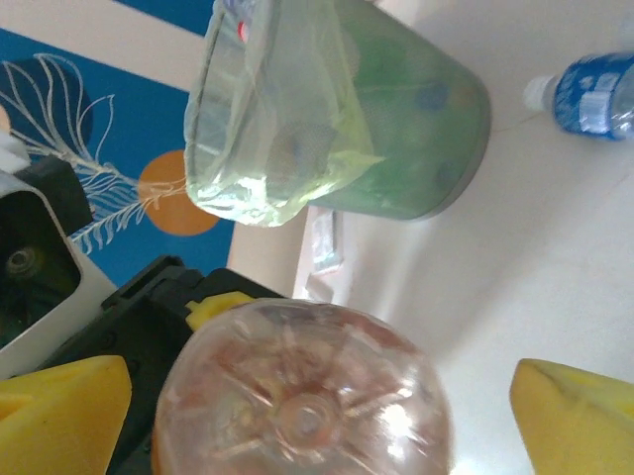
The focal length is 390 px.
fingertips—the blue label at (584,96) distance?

31.7 cm

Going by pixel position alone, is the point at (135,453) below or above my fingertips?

below

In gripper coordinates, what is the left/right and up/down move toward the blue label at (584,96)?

right 20.1 cm, up 3.7 cm

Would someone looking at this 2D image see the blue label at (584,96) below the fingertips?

no

